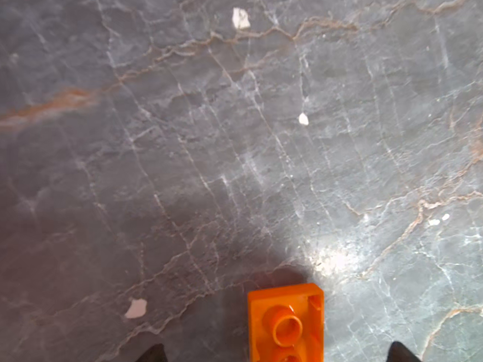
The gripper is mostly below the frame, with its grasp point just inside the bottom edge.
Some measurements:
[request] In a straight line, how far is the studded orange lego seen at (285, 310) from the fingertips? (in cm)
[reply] 1.8 cm.
